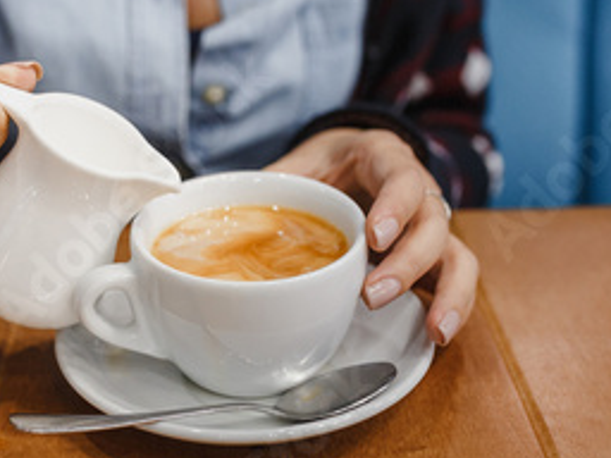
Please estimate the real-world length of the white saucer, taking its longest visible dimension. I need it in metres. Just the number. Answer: 0.141
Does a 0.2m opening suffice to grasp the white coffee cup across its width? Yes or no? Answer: yes
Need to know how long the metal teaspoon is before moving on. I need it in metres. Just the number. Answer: 0.146
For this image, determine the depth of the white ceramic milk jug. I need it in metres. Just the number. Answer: 0.616
